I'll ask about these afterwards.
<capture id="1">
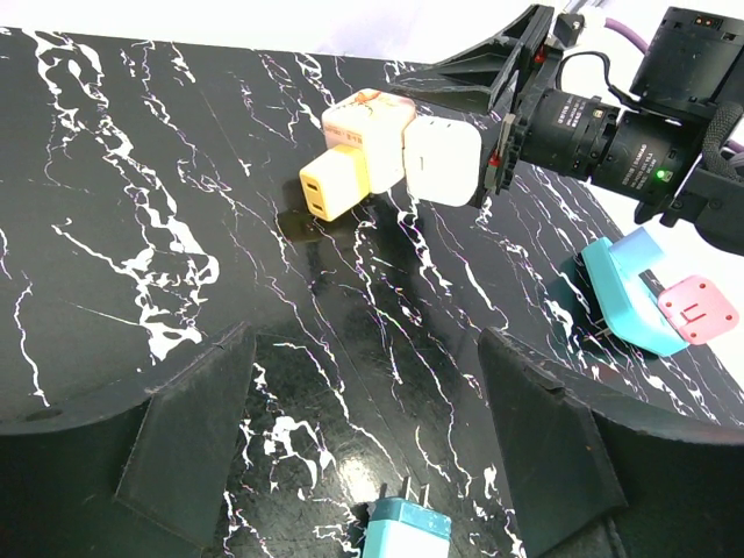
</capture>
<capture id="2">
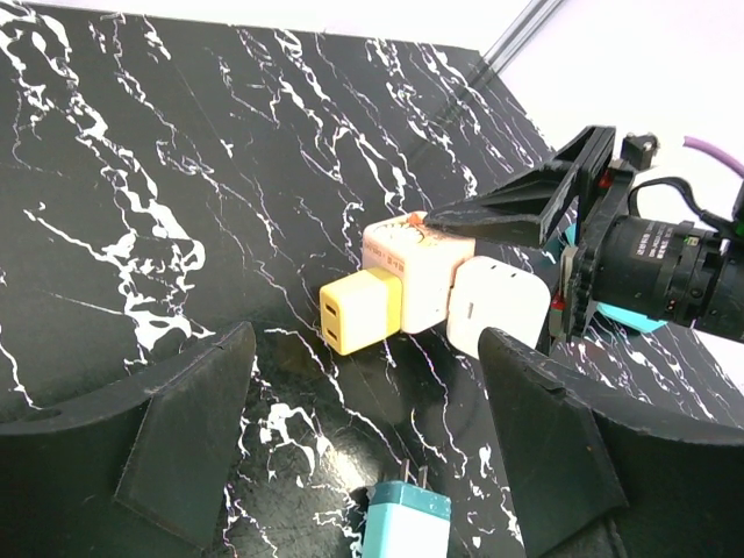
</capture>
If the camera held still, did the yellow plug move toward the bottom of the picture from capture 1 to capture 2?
Yes
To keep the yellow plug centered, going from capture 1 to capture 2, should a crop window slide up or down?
Down
